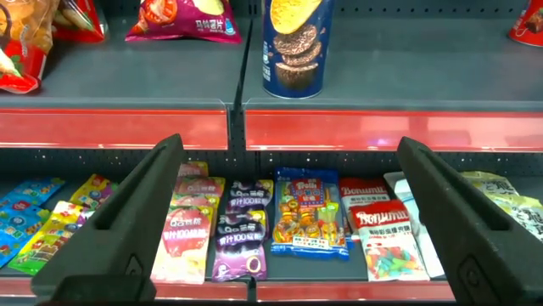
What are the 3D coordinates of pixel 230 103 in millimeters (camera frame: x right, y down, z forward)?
(-42, -53, 270)

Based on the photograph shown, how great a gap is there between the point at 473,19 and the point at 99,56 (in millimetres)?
610

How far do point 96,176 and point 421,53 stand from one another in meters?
0.778

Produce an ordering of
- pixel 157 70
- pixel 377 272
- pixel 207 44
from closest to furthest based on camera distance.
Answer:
pixel 157 70
pixel 207 44
pixel 377 272

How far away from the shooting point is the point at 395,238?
1.938 ft

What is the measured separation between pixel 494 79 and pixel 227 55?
12.53 inches

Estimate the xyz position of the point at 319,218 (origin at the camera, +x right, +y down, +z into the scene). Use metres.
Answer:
(0.103, 0.133, 0.620)

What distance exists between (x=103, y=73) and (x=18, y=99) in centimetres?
8.4

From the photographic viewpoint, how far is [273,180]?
2.386 ft

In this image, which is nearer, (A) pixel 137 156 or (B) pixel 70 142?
(B) pixel 70 142

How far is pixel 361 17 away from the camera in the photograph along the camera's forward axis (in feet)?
1.612

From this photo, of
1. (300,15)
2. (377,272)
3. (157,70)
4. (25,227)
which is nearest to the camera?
(300,15)

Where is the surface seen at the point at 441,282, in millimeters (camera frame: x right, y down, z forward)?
(340, 251, 559)

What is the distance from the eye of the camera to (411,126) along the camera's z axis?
10.37 inches

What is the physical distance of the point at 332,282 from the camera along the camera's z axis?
21.69 inches

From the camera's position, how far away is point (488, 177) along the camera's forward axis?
73.1cm

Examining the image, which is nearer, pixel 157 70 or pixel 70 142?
pixel 70 142

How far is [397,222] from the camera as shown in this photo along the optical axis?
0.606 meters

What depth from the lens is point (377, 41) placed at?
0.407m

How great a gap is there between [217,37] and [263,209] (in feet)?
1.277

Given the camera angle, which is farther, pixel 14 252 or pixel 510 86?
pixel 14 252

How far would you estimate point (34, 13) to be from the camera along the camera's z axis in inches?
12.35

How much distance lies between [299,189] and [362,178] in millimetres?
179
